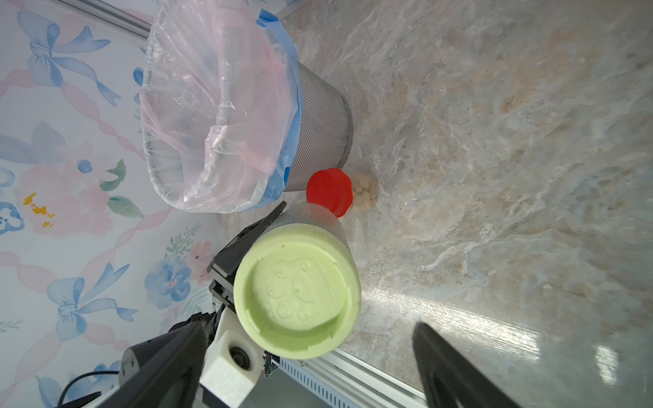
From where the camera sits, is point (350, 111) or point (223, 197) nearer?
point (223, 197)

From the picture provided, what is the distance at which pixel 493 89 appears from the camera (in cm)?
31.1

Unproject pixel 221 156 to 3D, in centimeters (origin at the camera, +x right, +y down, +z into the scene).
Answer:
(-9.4, -4.6, 23.9)

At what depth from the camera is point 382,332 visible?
42.3 cm

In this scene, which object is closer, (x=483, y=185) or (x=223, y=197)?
(x=223, y=197)

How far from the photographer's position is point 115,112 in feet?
2.033

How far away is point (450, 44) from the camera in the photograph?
1.117 feet

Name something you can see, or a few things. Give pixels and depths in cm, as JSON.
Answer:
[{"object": "red lid", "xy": [329, 190], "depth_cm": 33.4}]

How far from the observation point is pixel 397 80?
391mm

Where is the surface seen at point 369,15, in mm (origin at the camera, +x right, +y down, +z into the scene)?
(107, -324, 420)

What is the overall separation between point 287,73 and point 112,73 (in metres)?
0.637

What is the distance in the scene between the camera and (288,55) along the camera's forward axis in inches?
11.30

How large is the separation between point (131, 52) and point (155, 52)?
1.417ft

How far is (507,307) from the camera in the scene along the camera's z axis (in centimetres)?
30.9

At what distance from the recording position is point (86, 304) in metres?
0.569

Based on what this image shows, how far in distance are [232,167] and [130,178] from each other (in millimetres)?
572

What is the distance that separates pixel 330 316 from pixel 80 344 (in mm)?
761

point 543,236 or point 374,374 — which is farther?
point 374,374
